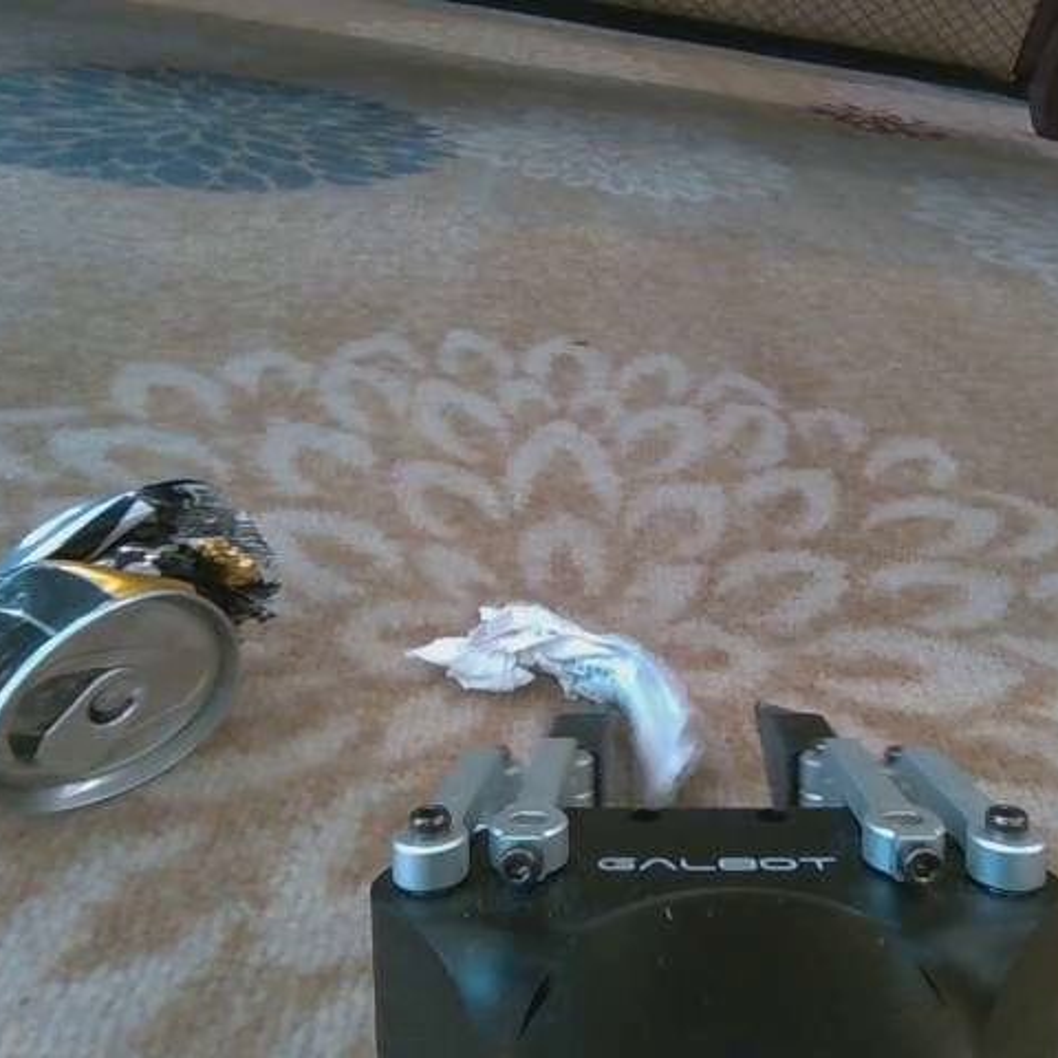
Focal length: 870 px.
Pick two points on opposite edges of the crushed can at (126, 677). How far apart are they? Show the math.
True size ≈ 5.9 cm
Edge pixels: (11, 552), (193, 750)
Size in pixels = √((193 - 11)² + (750 - 552)²) = 269 px
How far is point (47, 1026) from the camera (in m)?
0.153
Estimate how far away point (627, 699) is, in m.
0.217
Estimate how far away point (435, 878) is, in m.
0.120
